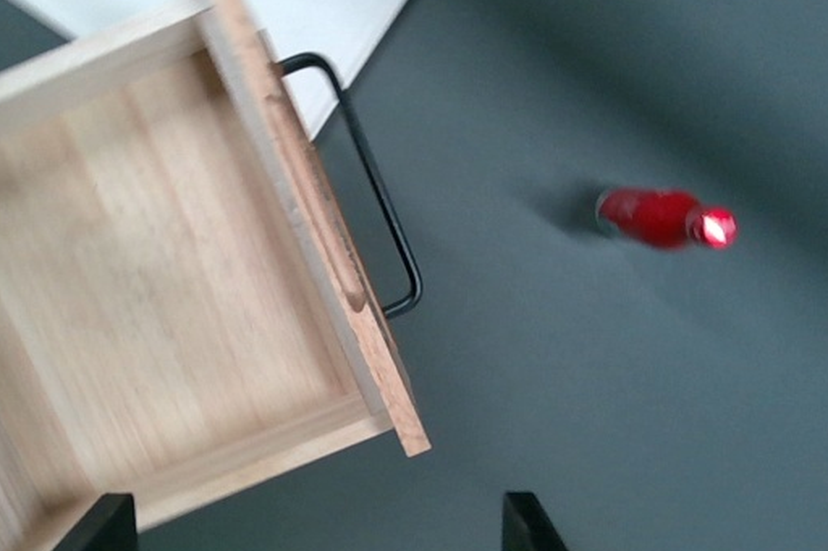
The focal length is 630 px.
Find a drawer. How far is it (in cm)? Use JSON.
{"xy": [102, 265], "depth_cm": 44.4}
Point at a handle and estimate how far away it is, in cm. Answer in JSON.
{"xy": [303, 62], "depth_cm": 36.4}
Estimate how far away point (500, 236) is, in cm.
64.0
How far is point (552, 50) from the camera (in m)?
0.60
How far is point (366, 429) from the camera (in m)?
0.39
